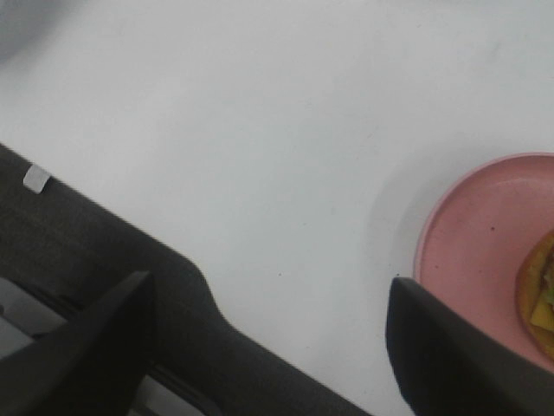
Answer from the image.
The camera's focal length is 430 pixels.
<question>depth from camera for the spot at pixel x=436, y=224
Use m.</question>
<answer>0.329 m</answer>
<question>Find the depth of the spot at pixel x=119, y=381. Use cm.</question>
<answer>8.8 cm</answer>
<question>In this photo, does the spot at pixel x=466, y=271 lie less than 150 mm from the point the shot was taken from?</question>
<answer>No</answer>
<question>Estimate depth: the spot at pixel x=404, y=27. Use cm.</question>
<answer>40.0 cm</answer>
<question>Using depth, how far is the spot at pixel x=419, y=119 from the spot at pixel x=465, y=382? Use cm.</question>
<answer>31.0 cm</answer>
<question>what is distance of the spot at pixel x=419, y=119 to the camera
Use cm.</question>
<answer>36.9 cm</answer>
